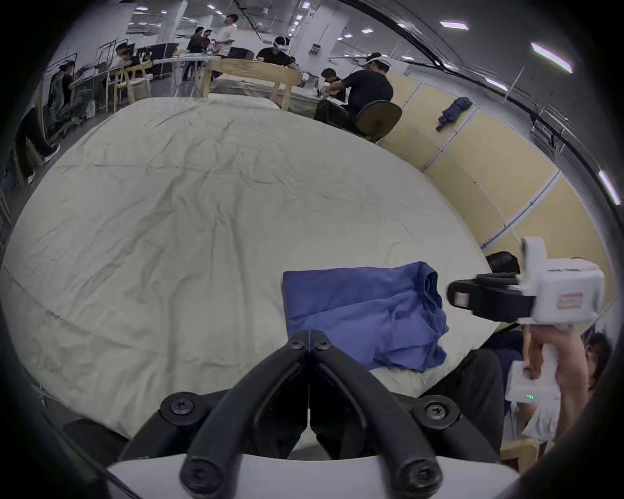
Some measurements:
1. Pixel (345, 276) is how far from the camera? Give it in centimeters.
~25.8 centimeters
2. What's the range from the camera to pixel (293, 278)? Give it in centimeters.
~24.4 centimeters
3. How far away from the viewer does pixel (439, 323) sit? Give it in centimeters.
~25.4 centimeters
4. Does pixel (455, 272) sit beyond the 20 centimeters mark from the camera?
yes
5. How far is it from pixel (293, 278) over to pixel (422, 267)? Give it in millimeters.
~228 millimeters
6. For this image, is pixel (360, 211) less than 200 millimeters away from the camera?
no
